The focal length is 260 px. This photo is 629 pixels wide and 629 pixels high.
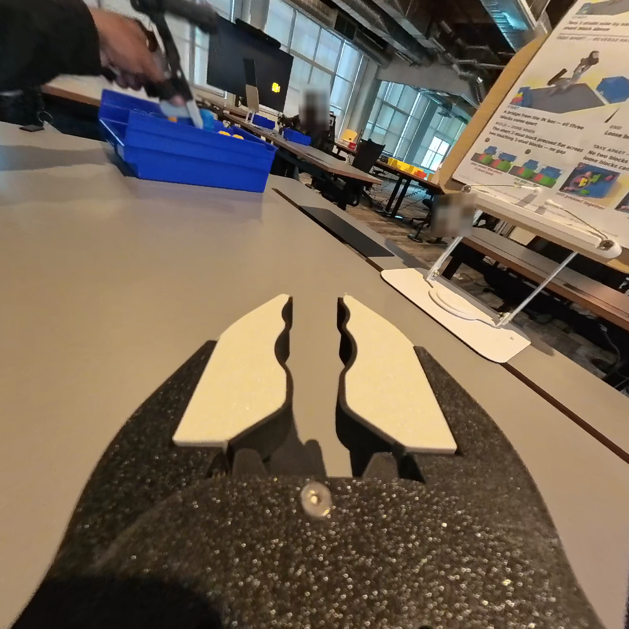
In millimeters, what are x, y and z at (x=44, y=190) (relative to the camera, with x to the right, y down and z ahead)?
(-352, -162, 345)

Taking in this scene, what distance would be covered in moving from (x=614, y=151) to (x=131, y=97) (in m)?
0.815

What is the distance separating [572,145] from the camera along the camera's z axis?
35.0 centimetres

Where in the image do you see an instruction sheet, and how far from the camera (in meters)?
(524, 141), 0.384 meters

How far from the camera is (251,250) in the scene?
38.5cm

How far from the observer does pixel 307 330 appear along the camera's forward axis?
281 millimetres

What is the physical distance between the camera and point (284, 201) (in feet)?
2.114

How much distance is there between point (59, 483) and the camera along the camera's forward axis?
129 millimetres

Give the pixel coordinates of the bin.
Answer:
(190, 160)

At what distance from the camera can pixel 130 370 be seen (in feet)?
0.611

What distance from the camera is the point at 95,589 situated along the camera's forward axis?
3.8 centimetres

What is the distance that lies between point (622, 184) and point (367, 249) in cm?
35.0

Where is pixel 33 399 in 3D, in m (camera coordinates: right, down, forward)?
(-0.164, 0.050, 0.154)

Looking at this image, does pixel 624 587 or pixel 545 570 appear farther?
pixel 624 587

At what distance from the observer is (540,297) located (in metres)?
1.498

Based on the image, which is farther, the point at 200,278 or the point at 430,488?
the point at 200,278

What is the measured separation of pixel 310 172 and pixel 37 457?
2.842m

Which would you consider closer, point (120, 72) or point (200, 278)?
point (200, 278)

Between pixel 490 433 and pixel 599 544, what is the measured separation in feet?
0.804
